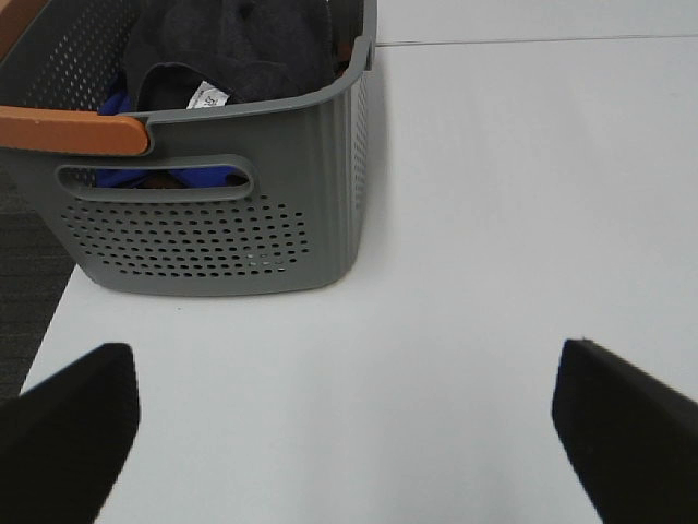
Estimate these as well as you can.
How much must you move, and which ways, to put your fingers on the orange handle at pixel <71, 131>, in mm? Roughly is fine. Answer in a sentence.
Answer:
Move the gripper 148 millimetres to the left, 22 millimetres up and 199 millimetres forward.
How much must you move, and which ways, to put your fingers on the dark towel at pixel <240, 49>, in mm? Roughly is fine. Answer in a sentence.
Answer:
Move the gripper 92 millimetres to the left, 58 millimetres up and 431 millimetres forward.
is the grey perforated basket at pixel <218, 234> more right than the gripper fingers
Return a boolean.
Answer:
false
